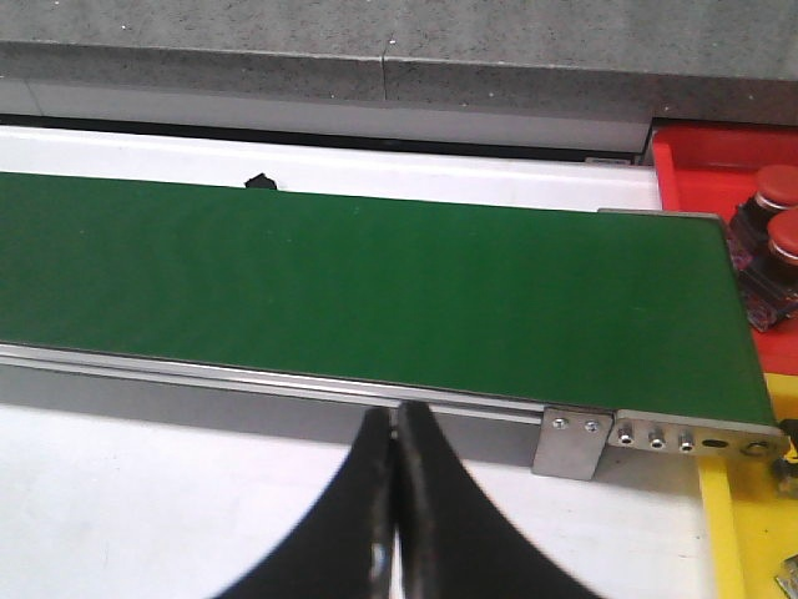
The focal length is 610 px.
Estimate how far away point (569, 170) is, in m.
0.545
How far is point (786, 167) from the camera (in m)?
0.410
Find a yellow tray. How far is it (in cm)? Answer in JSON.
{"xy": [752, 523], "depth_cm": 32.8}
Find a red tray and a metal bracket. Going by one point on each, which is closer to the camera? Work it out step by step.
Red tray: pixel (707, 162), depth ≈ 52.5 cm
Metal bracket: pixel (571, 442), depth ≈ 32.2 cm
Comparison: 32.2 < 52.5
Answer: metal bracket
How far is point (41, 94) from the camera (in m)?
0.611
